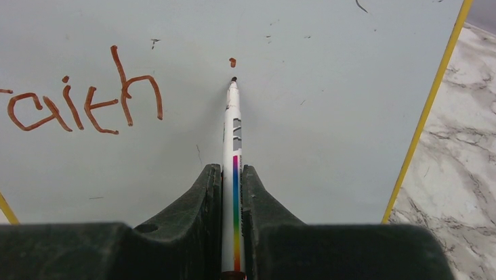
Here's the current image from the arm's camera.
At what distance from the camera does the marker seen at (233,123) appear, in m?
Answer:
Approx. 0.16m.
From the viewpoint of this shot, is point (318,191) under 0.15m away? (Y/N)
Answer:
N.
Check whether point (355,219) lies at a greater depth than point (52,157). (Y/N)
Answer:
Y.
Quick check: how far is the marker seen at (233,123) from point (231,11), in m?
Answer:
Approx. 0.07m.
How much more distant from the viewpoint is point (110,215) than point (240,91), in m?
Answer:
Approx. 0.04m.
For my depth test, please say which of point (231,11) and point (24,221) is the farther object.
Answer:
Point (24,221).
